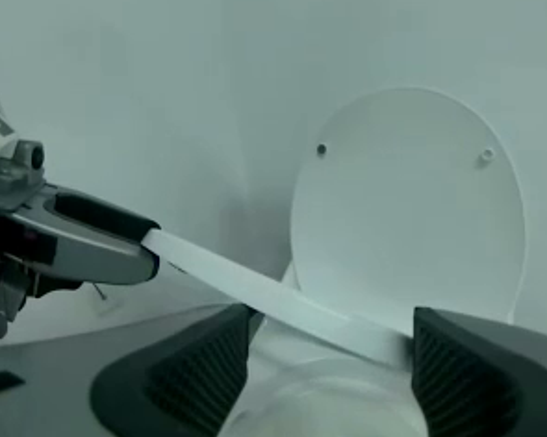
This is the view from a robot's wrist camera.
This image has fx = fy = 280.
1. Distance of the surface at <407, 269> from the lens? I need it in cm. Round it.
38 cm.
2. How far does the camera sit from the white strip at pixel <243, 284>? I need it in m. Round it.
0.12 m.
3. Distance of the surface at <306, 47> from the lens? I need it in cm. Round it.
68 cm.
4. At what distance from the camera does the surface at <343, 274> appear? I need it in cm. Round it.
46 cm.
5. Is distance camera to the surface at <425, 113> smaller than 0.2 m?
No.
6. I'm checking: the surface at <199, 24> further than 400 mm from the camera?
Yes.
